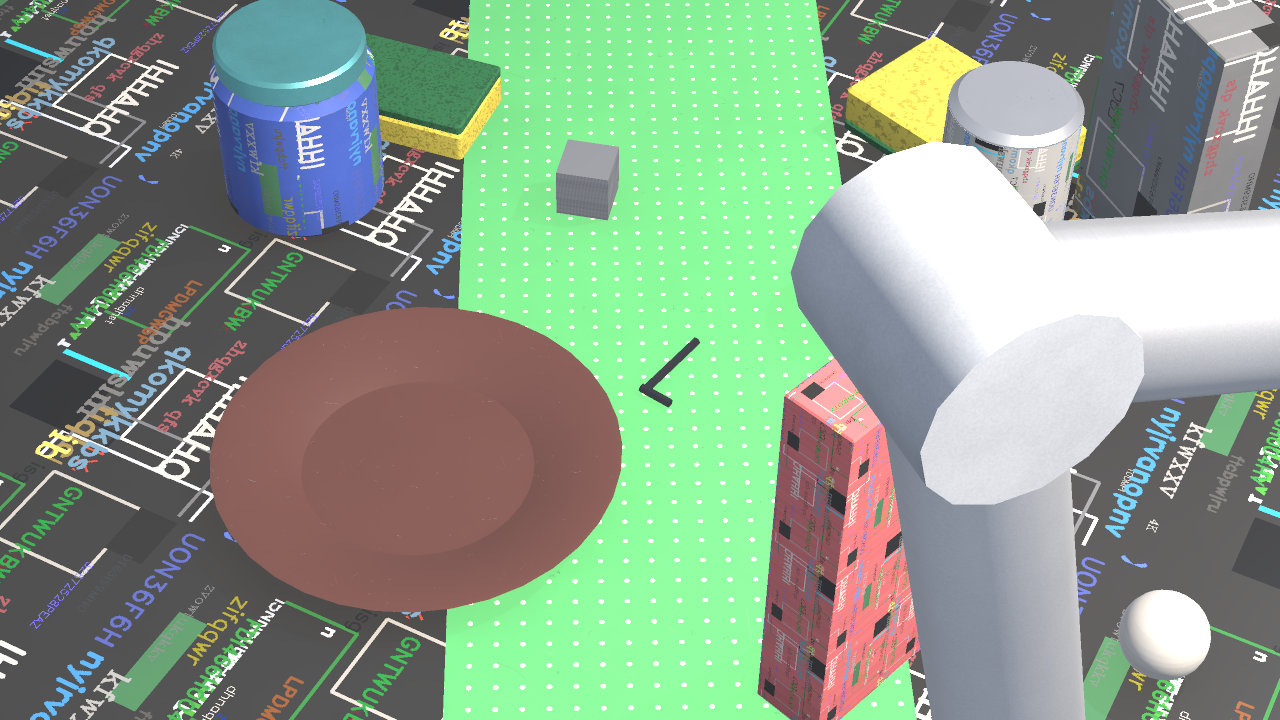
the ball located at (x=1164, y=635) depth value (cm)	98.6
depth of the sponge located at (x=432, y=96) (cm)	125.2
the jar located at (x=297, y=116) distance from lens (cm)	114.4
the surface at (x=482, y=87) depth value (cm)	125.8
